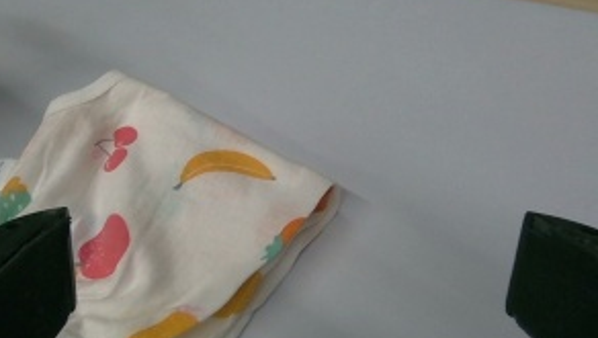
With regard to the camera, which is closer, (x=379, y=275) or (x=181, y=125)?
(x=379, y=275)

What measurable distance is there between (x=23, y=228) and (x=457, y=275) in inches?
6.05

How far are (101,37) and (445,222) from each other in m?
0.282

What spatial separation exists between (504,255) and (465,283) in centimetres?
2.0

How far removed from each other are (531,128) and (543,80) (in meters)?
0.032

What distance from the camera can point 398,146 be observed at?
221 millimetres

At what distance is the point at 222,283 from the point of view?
173mm

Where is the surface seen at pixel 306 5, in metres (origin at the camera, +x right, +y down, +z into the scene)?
(0.004, -0.111, 0.310)

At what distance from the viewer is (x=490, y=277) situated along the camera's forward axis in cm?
17.5

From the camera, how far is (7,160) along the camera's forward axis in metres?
0.255

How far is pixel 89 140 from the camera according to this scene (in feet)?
0.715

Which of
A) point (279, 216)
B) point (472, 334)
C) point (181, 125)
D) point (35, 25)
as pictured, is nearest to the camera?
point (472, 334)

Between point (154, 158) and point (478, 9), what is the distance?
0.673ft

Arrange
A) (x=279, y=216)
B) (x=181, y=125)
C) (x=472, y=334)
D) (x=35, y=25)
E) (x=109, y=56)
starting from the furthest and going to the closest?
(x=35, y=25)
(x=109, y=56)
(x=181, y=125)
(x=279, y=216)
(x=472, y=334)

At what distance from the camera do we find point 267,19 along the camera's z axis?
0.308 metres

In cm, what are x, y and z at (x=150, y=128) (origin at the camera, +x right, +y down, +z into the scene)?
(-7.8, -2.1, 22.6)

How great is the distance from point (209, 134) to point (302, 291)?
9.1cm

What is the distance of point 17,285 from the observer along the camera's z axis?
64 millimetres

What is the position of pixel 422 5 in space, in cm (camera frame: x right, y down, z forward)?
(7.5, -10.1, 28.9)

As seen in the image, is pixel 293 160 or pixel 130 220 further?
pixel 293 160

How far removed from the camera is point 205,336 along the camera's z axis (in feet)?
0.548

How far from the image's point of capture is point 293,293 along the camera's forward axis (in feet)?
0.594

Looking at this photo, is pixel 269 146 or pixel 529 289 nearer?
pixel 529 289
